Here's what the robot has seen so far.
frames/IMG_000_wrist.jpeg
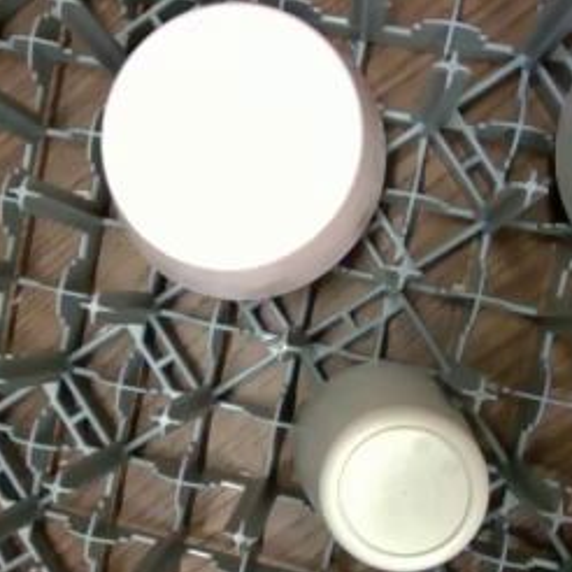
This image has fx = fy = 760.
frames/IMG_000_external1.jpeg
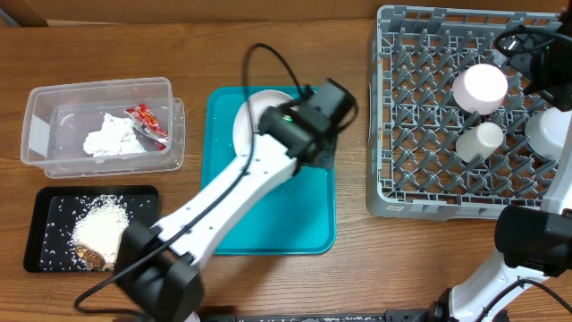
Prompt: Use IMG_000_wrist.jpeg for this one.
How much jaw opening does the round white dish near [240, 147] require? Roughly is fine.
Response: 4 inches

